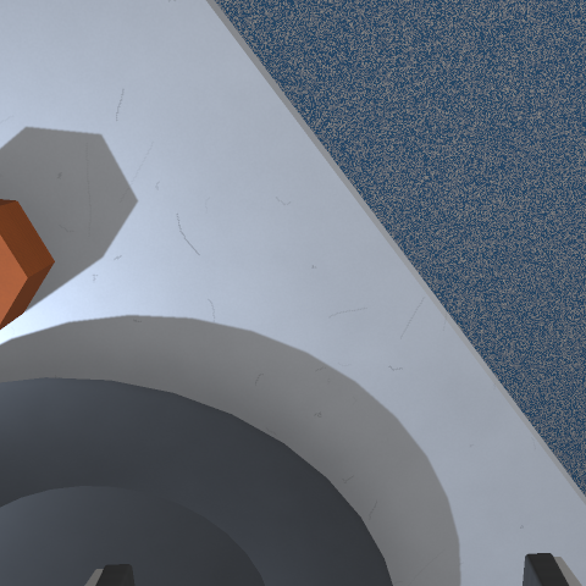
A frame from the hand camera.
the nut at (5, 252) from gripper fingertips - 12.8 centimetres
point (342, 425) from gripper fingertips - 8.2 centimetres
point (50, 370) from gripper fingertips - 12.6 centimetres
